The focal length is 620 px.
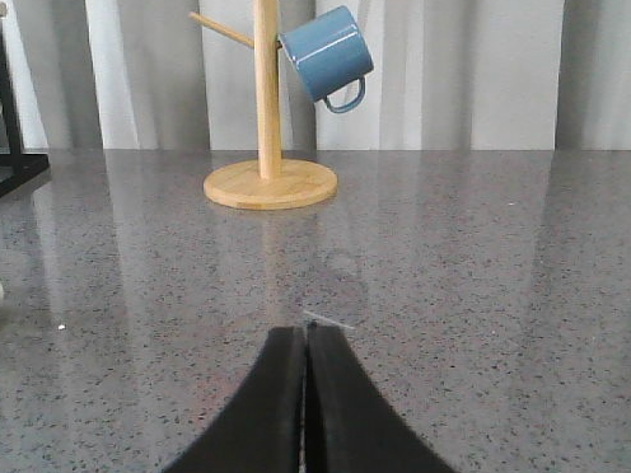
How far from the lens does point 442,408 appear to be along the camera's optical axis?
30.9 centimetres

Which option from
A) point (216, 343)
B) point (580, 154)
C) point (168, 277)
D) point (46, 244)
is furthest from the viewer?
point (580, 154)

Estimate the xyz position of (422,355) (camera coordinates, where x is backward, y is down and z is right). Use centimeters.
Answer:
(-35.2, 6.6, 6.0)

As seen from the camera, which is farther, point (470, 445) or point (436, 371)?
point (436, 371)

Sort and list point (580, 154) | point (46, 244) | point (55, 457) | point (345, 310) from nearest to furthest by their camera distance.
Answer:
point (55, 457), point (345, 310), point (46, 244), point (580, 154)

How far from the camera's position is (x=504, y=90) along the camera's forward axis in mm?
713

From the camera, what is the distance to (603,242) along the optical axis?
19.43 inches

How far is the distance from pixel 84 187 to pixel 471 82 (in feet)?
1.44

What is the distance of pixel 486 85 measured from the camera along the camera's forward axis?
713 millimetres

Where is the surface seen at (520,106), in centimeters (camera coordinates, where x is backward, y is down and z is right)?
(-71.8, -14.8, 23.3)

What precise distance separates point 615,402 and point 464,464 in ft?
0.30

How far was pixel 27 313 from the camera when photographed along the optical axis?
15.70 inches

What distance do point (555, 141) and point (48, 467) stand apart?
2.138 ft

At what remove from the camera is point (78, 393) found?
1.057 ft

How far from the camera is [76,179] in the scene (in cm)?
65.9

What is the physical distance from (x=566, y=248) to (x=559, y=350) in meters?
0.15

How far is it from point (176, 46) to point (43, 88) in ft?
0.58

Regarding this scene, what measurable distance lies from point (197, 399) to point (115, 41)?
54.7 cm

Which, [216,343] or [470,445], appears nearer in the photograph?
[470,445]

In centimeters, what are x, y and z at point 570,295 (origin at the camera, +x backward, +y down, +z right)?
(-41.4, 3.8, 16.5)

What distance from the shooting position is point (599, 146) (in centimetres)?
73.8

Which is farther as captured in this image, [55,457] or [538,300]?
[538,300]

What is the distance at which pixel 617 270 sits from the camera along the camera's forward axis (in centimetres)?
44.9
